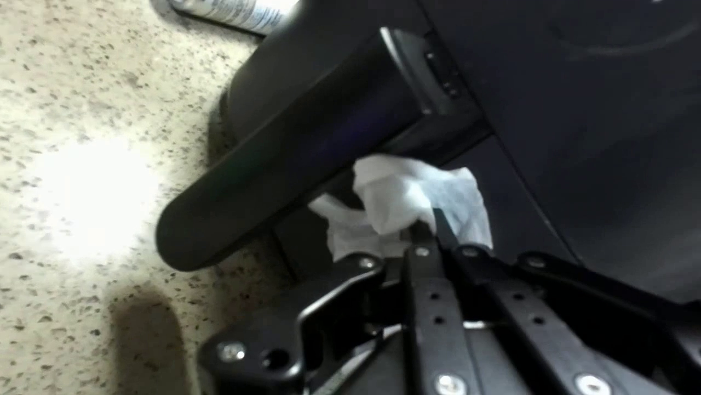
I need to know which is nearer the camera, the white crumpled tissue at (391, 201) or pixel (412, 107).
pixel (412, 107)
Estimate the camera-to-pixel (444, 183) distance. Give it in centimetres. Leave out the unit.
16
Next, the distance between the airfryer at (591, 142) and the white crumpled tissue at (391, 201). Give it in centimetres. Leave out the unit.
7
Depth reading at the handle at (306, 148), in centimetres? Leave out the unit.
14
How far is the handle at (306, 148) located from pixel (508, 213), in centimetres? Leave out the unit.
8
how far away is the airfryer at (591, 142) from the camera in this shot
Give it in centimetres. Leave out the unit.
14
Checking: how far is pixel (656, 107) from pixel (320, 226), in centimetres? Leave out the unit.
14
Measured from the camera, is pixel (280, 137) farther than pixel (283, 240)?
no
